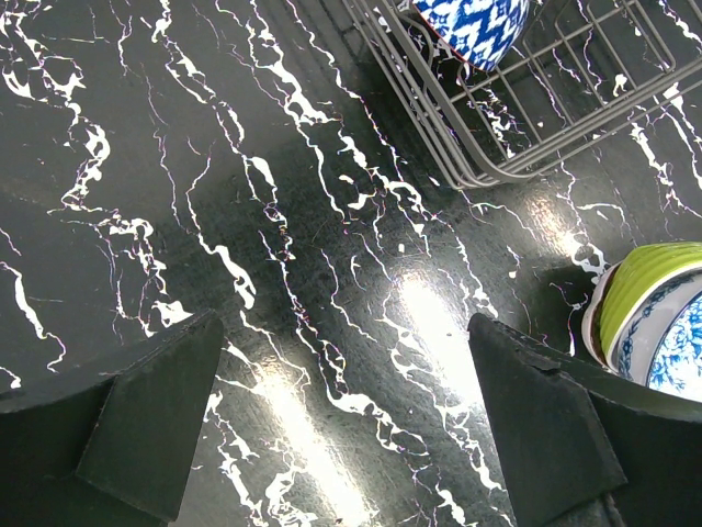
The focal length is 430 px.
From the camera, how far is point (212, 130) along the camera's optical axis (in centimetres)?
32.7

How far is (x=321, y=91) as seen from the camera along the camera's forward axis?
0.336 m

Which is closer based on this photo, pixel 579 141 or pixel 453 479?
pixel 453 479

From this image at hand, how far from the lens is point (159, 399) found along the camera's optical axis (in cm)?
9.8

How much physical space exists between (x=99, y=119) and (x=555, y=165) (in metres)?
0.360

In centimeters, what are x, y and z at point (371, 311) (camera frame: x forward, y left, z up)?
(32.5, -1.4, -3.3)

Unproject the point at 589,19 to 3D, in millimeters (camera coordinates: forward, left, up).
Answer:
(359, -201, 211)

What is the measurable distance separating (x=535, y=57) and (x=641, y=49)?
0.094 m

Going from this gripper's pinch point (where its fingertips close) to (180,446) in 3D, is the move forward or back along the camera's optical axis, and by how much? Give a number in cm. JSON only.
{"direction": "back", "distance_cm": 3.8}

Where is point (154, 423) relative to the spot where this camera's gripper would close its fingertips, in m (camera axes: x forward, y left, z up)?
(-0.054, 0.043, -0.016)

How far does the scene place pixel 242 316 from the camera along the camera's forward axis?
1.041ft

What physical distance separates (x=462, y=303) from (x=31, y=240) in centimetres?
32.5

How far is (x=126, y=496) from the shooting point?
0.084m

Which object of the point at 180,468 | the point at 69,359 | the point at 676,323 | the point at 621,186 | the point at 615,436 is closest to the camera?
the point at 615,436

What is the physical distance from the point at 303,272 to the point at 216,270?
0.064m

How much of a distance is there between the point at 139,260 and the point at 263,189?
106 millimetres

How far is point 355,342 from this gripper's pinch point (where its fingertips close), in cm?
17.7

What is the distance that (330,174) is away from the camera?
0.331 metres

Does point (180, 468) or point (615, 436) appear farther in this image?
point (180, 468)

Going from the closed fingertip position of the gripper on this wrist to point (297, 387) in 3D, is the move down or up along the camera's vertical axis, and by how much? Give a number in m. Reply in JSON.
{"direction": "down", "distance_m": 0.069}

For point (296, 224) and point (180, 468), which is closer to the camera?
point (180, 468)

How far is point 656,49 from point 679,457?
426 mm

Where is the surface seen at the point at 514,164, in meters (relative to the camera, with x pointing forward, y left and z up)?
(0.334, -0.127, 0.081)

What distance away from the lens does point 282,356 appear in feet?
1.040

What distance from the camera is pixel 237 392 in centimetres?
31.2

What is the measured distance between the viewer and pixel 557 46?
35.4cm

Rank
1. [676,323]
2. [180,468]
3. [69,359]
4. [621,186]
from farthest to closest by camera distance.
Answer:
[621,186] > [69,359] > [676,323] > [180,468]
